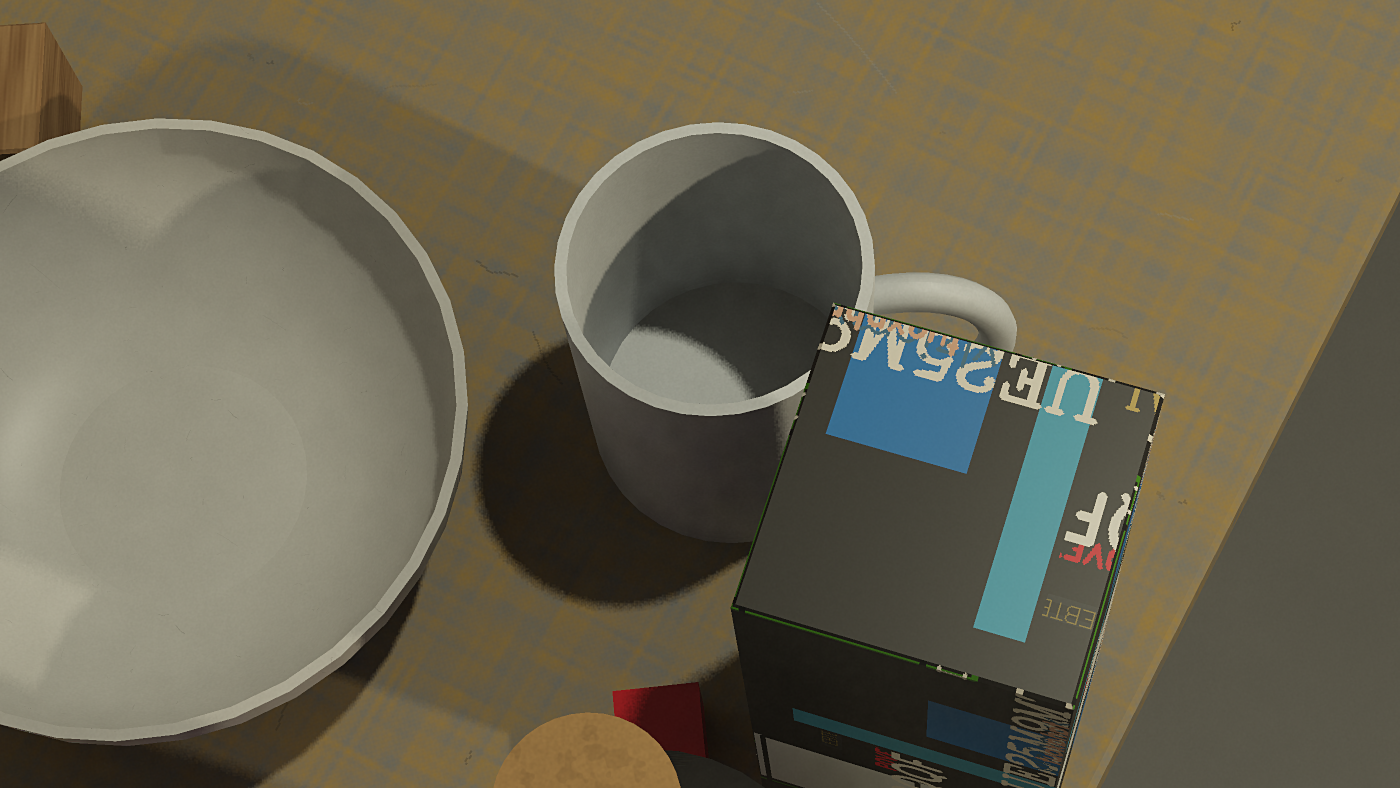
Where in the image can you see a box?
(936,562)

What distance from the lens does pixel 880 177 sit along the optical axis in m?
0.804

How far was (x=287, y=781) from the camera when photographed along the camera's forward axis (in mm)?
750

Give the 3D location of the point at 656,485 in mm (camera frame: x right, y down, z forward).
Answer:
(-11, 24, 737)

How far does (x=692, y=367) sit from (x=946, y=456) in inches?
8.85

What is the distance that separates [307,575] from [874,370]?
246 mm

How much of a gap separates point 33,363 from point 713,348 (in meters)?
0.192

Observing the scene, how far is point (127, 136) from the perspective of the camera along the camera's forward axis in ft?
2.508

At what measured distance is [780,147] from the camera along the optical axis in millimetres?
702

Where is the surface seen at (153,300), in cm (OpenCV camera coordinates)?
(-15.5, -2.7, 79.4)

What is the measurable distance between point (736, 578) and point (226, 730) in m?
0.144

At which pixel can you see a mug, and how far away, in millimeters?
(720,312), 788 millimeters

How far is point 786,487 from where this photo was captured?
0.564 meters

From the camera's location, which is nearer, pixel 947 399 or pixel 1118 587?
pixel 947 399

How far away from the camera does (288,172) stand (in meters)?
0.767

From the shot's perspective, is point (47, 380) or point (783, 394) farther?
point (47, 380)

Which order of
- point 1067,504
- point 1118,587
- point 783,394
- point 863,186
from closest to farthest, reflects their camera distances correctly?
point 1067,504, point 783,394, point 1118,587, point 863,186

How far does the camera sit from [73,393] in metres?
0.790

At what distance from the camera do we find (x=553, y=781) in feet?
1.435
